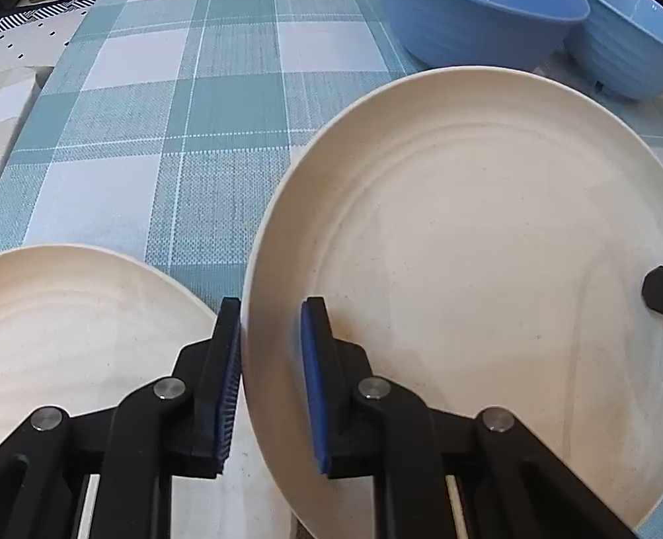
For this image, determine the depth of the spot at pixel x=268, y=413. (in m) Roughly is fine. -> about 0.11 m
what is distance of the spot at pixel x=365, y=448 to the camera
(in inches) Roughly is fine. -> about 3 in
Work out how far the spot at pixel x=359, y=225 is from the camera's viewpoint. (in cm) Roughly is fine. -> about 16 cm
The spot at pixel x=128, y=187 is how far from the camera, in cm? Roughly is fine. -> about 23 cm
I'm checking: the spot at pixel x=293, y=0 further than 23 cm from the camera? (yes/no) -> yes
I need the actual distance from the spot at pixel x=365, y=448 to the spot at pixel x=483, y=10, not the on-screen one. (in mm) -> about 250 mm
